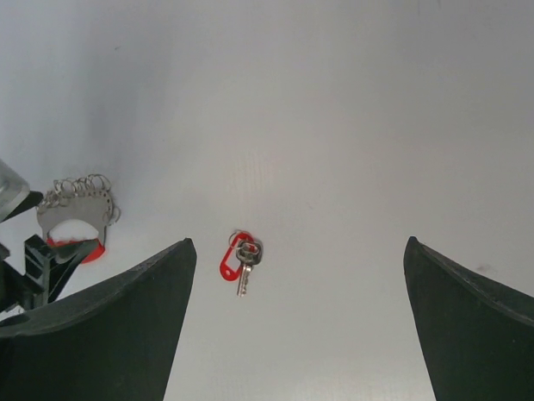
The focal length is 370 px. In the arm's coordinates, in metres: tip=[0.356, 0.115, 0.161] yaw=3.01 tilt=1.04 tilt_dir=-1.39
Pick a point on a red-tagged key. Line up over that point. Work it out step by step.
Red-tagged key: at (229, 272)
Spot straight below the gripper: (391, 241)
Offset right in the image: about -0.150 m
Offset up in the image: about -0.029 m
Image right, in the arm's axes = (cos(yaw), sin(yaw)) = (cos(3.01), sin(3.01)) = (-0.991, 0.131)
Image up, in the arm's axes = (-sin(yaw), cos(yaw)) = (-0.131, -0.991)
Move = offset right * image right + offset up * image up = -0.150 * (-0.991, 0.131) + (-0.029) * (-0.131, -0.991) = (0.152, 0.009) m
Goal = tip + move = (0.356, 0.115) + (0.152, 0.009) = (0.508, 0.124) m
Distance to move = sqrt(0.152^2 + 0.009^2) = 0.152 m
Lined up before moving (within 0.02 m)? 0.152 >= 0.02, so no
